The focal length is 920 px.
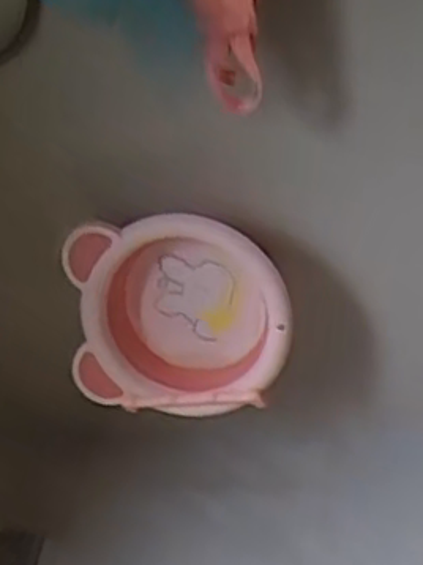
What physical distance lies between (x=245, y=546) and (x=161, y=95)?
75.4cm

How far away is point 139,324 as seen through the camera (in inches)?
57.14

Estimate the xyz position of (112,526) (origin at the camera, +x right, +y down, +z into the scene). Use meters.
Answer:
(-0.165, 0.413, 1.587)

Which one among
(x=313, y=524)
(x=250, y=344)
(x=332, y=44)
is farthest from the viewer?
(x=313, y=524)

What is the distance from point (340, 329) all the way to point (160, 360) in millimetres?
328

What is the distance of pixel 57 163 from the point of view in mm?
1397

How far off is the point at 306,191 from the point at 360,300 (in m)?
0.25

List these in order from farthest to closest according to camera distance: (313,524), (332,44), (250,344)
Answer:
(313,524), (250,344), (332,44)

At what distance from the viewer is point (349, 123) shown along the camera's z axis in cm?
129.7

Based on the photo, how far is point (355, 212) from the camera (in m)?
1.40

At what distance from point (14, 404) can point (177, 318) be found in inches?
13.43

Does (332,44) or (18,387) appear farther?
(18,387)

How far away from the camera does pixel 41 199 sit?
56.82 inches

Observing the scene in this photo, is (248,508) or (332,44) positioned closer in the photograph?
(332,44)

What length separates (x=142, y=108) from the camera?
1311 mm

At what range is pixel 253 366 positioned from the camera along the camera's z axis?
139.0cm

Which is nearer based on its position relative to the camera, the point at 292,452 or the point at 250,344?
the point at 250,344

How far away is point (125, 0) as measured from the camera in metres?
1.07

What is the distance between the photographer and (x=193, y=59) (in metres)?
1.17

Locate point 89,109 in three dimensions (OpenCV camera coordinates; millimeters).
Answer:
(-172, -246, 1321)

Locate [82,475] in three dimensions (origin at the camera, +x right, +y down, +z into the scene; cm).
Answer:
(-22.0, 33.3, 161.7)

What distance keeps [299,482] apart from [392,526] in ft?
0.60

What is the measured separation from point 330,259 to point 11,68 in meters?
0.57
